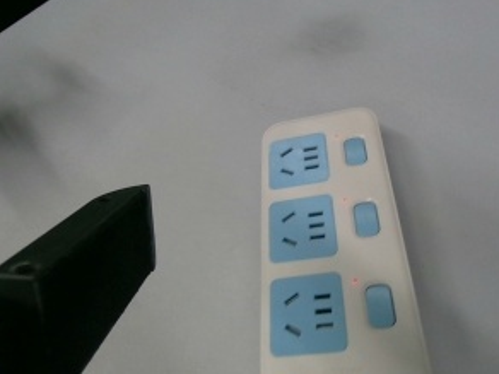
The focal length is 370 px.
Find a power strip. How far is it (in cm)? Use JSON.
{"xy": [340, 313], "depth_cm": 16.2}
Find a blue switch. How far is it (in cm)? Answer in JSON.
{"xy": [364, 209], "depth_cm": 18.5}
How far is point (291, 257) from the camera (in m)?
0.182
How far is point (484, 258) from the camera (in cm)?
18.7
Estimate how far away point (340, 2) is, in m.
0.325
